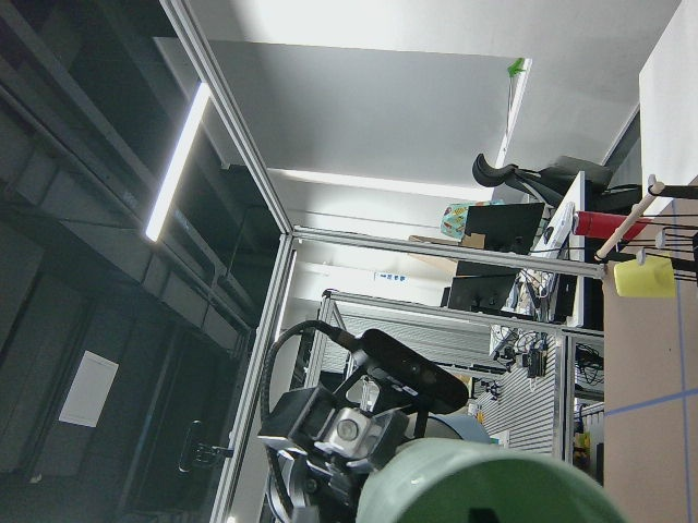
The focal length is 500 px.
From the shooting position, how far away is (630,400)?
3.731ft

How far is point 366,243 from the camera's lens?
4.938 ft

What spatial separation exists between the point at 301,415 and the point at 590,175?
272.5 cm

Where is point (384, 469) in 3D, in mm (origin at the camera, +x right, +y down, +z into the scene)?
(13, 77, 184)

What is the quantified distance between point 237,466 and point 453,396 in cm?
113.4

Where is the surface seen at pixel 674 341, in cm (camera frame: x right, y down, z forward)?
(62.7, 15.8, 96.6)

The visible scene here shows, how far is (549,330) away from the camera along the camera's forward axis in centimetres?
198.8

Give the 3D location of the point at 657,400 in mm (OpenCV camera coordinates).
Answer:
(619, 283, 1008)

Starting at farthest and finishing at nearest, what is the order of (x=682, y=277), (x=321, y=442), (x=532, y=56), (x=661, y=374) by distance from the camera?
(x=532, y=56), (x=661, y=374), (x=682, y=277), (x=321, y=442)

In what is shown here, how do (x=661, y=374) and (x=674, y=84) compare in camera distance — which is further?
(x=674, y=84)

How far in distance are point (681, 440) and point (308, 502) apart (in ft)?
2.926

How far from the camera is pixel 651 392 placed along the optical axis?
40.88 inches

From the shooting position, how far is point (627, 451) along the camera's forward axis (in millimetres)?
1119

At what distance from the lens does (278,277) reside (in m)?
1.543

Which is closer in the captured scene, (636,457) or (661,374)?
(661,374)

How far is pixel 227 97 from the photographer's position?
0.972 metres

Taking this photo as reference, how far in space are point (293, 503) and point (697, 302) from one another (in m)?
0.898

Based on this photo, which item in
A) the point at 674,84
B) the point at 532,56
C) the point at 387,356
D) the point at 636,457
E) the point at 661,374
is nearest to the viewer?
the point at 387,356

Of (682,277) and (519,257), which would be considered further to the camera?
(519,257)

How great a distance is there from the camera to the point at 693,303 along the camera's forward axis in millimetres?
915

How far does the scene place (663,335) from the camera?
1.014 meters

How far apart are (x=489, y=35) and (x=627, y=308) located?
96.65 inches

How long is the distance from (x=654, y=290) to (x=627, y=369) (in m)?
0.430
